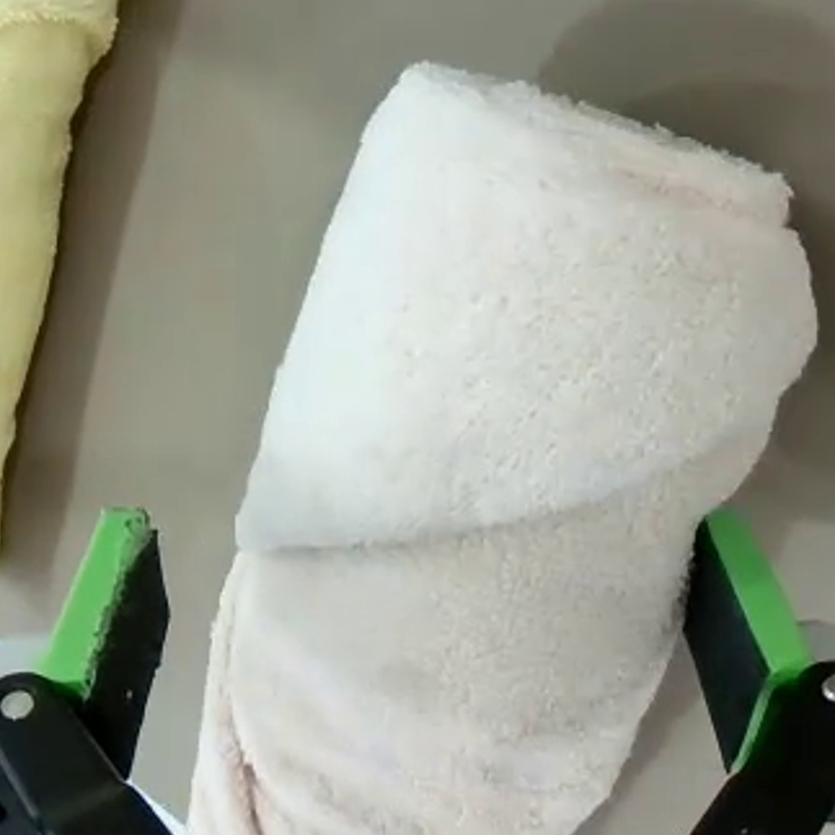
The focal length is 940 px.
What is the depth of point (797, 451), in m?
0.162
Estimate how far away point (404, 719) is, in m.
0.132
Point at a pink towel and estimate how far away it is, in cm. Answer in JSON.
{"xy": [518, 396], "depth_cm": 11.4}
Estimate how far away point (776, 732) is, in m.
0.093
